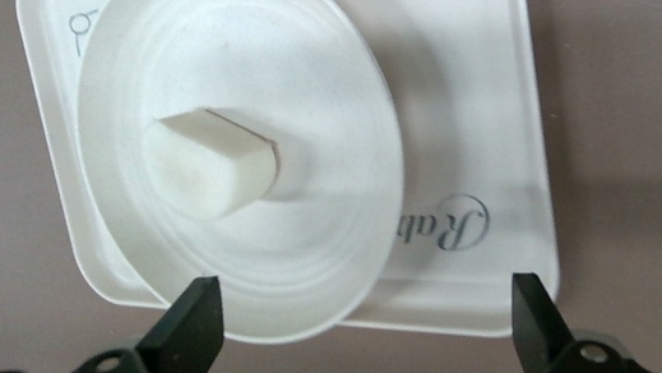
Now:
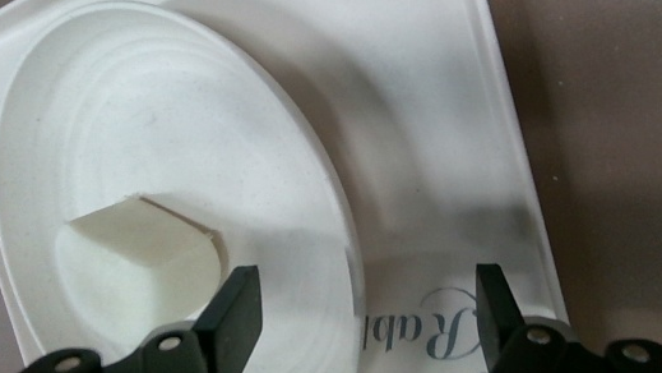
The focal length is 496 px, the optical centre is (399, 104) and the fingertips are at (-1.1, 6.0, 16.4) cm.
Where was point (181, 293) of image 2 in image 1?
[250, 182]
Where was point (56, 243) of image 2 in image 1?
[145, 137]
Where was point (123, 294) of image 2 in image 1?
[207, 177]
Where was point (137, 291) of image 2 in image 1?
[219, 176]
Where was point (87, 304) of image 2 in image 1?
[170, 185]
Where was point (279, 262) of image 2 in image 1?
[325, 168]
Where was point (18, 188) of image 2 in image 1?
[95, 93]
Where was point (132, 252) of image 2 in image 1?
[214, 146]
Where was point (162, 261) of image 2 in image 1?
[239, 155]
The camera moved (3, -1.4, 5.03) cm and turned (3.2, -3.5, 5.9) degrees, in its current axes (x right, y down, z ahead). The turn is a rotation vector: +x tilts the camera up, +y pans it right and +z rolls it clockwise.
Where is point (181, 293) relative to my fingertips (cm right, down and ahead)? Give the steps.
In image 1: (250, 182)
Lens distortion: small
With the camera's turn undone = (250, 182) rotated by (-3.2, 3.5, -5.9) degrees = (291, 223)
Shift in x = 291 − 181 = 110 px
Pixels from centre = 291 − 399 = -108 px
Depth = (focal length × move right − pixels from centre × move ahead) / shift = (496 × 3 − (-108) × 5.03) / 110 = (1488 − (-543.24)) / 110 = 2031.24 / 110 = 18.5 cm
Right of the camera = (x − centre x) × depth / focal length = (181 − 399) × 18.5 / 496 = -8.1 cm
Down from the camera = (y − centre y) × depth / focal length = (293 − 104) × 18.5 / 496 = 7.0 cm
From the fingertips = (right, down, depth) − fingertips = (-8.1, 7.0, 18.5) − (-1.1, 6.0, 16.4) = (-7.0, 1.0, 2.1) cm
Between the fingers? no
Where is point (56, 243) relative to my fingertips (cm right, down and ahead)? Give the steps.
In image 1: (145, 137)
Lens distortion: small
With the camera's turn undone = (145, 137) rotated by (-3.2, 3.5, -5.9) degrees = (187, 187)
Shift in x = 187 − 56 = 131 px
Pixels from centre = 187 − 399 = -212 px
Depth = (focal length × move right − pixels from centre × move ahead) / shift = (496 × 3 − (-212) × 5.03) / 131 = (1488 − (-1066.36)) / 131 = 2554.36 / 131 = 19.5 cm
Right of the camera ≈ -13.7 cm
Down from the camera ≈ 5.5 cm
From the fingertips = (right, down, depth) − fingertips = (-13.7, 5.5, 19.5) − (-1.1, 6.0, 16.4) = (-12.6, -0.5, 3.1) cm
Between the fingers? no
